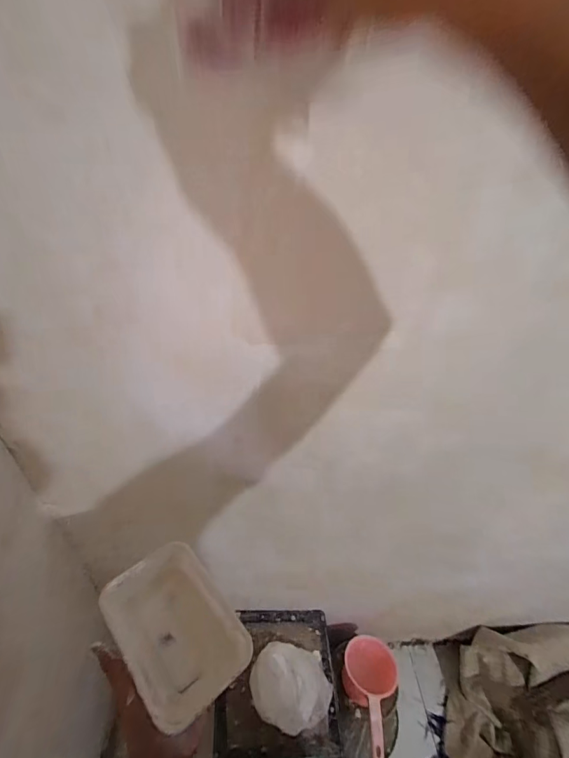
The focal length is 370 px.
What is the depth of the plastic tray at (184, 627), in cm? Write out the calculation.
Edges: (129, 567), (215, 700)
True size ≈ 18.7 cm
Apparent size = sqrt((215 - 129)^2 + (700 - 567)^2) = 158 px
Depth = focal length * true size / apparent size = 370 * 18.7 / 158 = 43.8 cm
